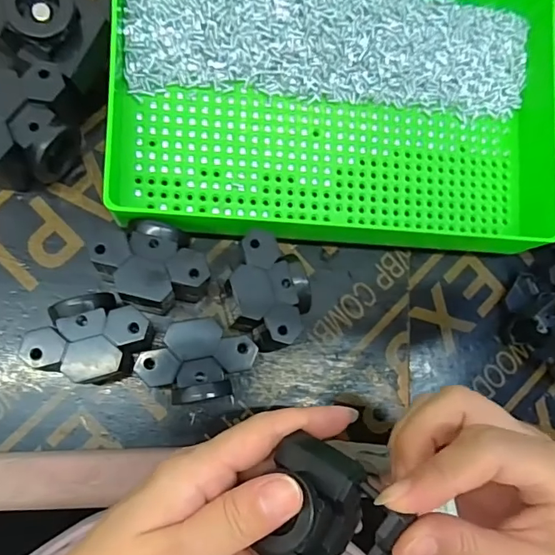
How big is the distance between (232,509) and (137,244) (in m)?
0.131

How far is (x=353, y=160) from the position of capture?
29.5 cm

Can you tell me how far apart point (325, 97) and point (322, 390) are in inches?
6.61

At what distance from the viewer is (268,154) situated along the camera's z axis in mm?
286

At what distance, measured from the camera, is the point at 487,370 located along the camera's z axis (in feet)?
0.974

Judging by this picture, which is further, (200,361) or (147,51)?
(147,51)

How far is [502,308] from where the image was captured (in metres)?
0.307

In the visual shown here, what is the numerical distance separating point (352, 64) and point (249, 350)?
6.94 inches

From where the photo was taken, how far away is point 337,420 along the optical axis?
224 millimetres

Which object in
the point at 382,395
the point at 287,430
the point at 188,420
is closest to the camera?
the point at 287,430

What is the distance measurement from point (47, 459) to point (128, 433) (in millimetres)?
42

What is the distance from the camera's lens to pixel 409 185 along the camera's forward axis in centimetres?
30.0

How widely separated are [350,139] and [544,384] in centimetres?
19.3

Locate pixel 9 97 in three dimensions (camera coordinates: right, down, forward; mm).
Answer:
(-127, -83, 239)

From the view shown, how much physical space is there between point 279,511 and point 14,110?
21.8cm

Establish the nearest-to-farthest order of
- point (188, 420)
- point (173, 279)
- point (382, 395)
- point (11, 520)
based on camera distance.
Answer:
point (173, 279), point (188, 420), point (382, 395), point (11, 520)

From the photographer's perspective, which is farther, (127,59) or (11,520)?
(11,520)

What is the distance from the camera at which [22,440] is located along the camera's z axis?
0.781ft

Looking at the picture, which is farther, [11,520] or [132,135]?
[11,520]

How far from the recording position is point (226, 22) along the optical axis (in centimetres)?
28.4

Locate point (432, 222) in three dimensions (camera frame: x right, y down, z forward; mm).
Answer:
(91, -30, 298)

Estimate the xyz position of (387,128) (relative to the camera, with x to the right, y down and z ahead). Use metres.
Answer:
(0.064, -0.084, 0.304)

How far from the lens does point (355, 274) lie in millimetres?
295
